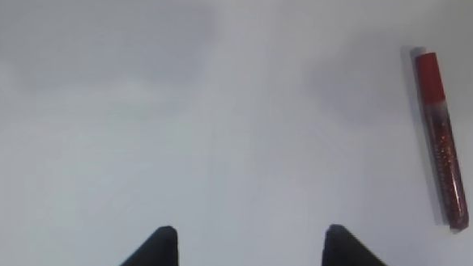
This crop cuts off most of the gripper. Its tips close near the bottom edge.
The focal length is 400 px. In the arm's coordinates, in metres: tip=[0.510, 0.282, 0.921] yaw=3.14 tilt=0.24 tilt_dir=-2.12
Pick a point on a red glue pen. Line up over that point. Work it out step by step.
Red glue pen: pixel (440, 142)
Going straight down, the gripper lands at: (220, 159)
Gap right in the image ≈ 0.148 m
Gap up in the image ≈ 0.011 m
Image right, in the arm's axes = (cos(yaw), sin(yaw)) = (cos(3.14), sin(3.14)) = (-1.000, 0.002)
Image up, in the arm's axes = (-sin(yaw), cos(yaw)) = (-0.002, -1.000)
Move = gap right × image right + gap up × image up = 0.148 × (-1.000, 0.002) + 0.011 × (-0.002, -1.000) = (-0.148, -0.011) m
Goal = tip + move = (0.510, 0.282) + (-0.148, -0.011) = (0.362, 0.271) m
Distance to move = √((-0.148)² + (-0.011)²) = 0.148 m
Lined up before moving (within 0.02 m)? 0.148 ≥ 0.02, so no
